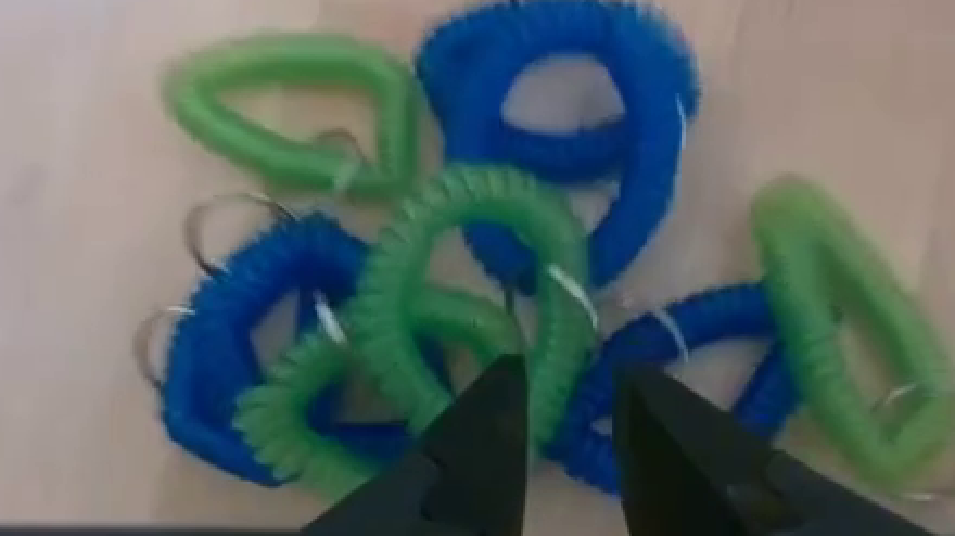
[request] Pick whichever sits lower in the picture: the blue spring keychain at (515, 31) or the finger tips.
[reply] the finger tips
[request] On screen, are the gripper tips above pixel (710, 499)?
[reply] yes
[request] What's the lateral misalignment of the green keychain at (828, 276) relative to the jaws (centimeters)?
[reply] 5.3 right
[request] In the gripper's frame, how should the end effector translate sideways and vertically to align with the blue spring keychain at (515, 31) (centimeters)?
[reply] 0.9 left, 5.4 up
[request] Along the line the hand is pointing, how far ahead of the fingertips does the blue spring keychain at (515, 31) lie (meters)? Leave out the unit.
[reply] 0.051
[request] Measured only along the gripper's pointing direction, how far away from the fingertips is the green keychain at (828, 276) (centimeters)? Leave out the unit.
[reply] 3.5
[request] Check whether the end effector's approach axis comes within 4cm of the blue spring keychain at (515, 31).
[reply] no
